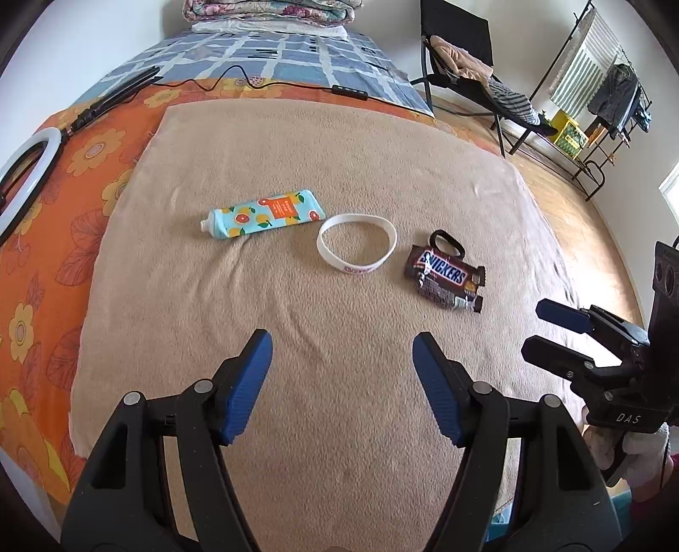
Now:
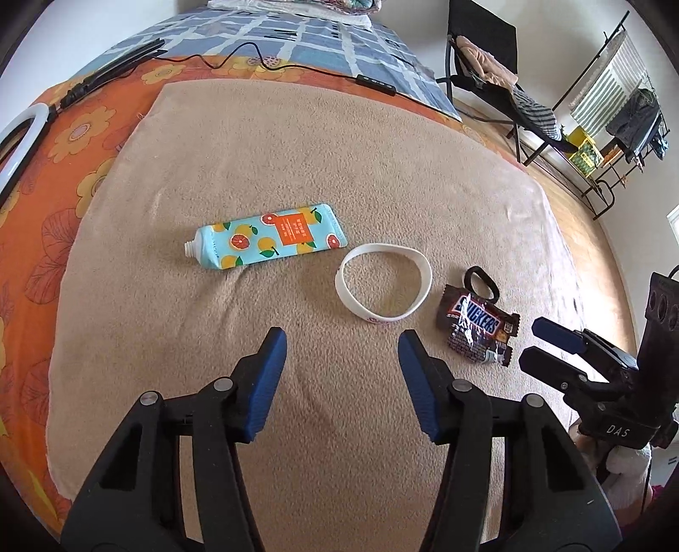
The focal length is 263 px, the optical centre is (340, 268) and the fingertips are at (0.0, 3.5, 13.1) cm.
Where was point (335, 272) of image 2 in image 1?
[316, 237]
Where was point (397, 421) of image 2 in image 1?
[377, 353]
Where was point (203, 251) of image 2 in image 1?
[215, 225]
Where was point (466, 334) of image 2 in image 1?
[432, 282]
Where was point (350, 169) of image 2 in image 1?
[326, 163]
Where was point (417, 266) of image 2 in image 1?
[385, 231]
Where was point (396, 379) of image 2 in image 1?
[372, 317]
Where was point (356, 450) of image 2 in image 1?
[342, 376]
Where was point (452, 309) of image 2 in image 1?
[417, 261]
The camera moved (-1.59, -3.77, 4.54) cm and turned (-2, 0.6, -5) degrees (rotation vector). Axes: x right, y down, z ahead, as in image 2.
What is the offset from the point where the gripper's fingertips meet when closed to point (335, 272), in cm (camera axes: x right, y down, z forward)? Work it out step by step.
Match in image 1: (316, 237)
Lens distortion: small
Without the rotation = (316, 237) rotated by (2, -0.6, 5) degrees = (316, 226)
Disparity in y = 226 - 272 = -46 px
Pixels from centre = 226 - 268 = -42 px
Depth = (focal length * move down - pixels from centre * move ahead) / disparity = (263 * (-3.77) - (-42) * 4.54) / (-46) = (-991.51 - (-190.68)) / (-46) = -800.83 / (-46) = 17.4 cm
Right of the camera = (x - centre x) * depth / focal length = (335 - 340) * 17.4 / 263 = -0.3 cm
Down from the camera = (y - centre y) * depth / focal length = (272 - 268) * 17.4 / 263 = 0.3 cm
Offset = (right, down, depth) - fingertips = (-0.3, 0.3, 17.4) - (0.0, 3.5, 13.1) = (-0.3, -3.2, 4.3) cm
If I closed now, would that point be between the fingertips? no
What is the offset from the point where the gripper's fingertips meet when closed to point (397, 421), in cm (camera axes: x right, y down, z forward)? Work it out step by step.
Match in image 1: (377, 353)
Lens distortion: too large to triangulate
Depth ≈ 14.0 cm
Right of the camera ≈ 3.6 cm
Down from the camera ≈ 9.5 cm
Offset = (right, down, depth) - fingertips = (3.6, 9.5, 14.0) - (0.0, 3.5, 13.1) = (3.6, 6.0, 0.9) cm
If I closed now, would that point be between the fingertips? no
